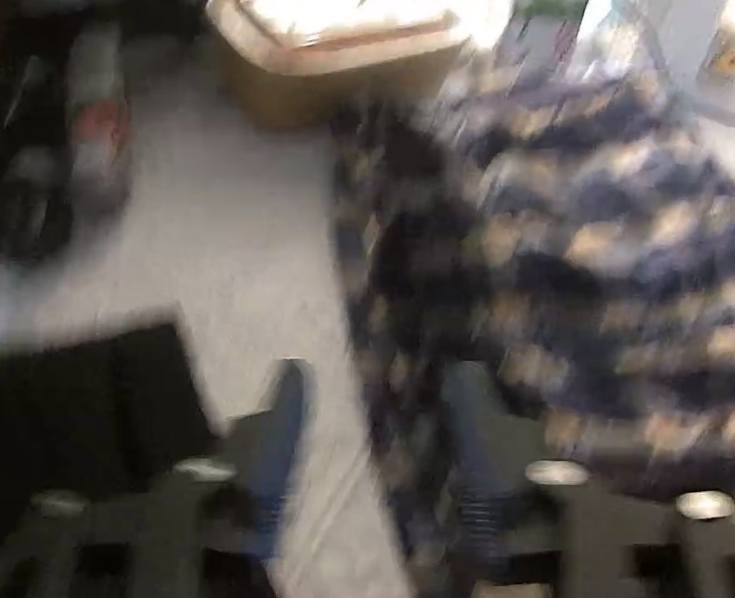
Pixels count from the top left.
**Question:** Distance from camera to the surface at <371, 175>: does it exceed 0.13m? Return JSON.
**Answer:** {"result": true}

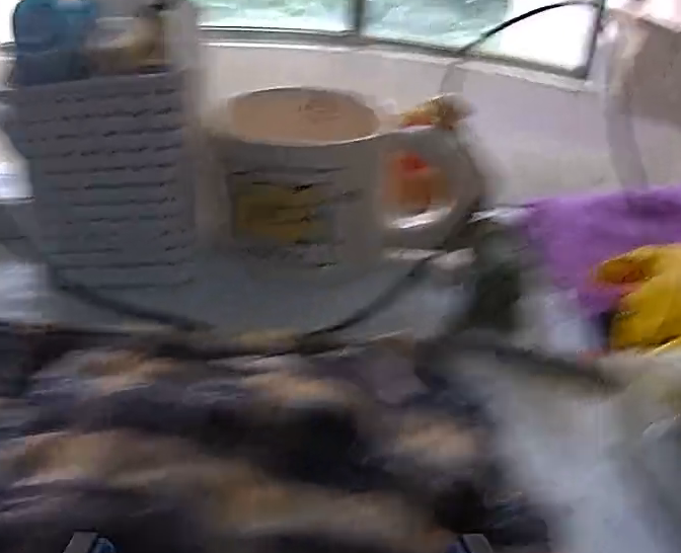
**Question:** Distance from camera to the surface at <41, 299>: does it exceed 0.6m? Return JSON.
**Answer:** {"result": false}

